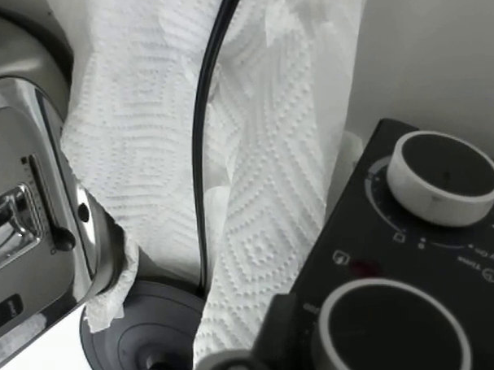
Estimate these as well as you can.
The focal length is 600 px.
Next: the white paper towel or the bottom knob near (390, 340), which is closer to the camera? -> Pretty sure it's the bottom knob.
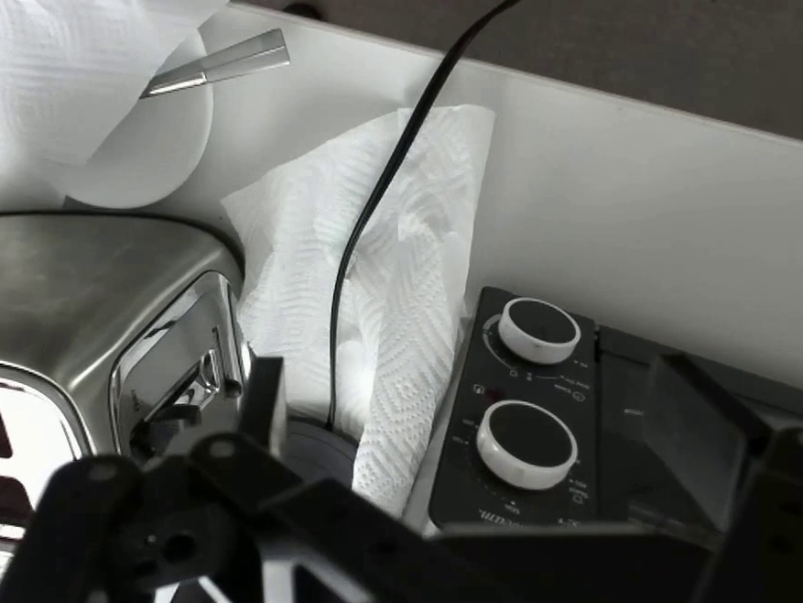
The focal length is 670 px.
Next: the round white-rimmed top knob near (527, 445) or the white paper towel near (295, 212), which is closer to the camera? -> Pretty sure it's the round white-rimmed top knob.
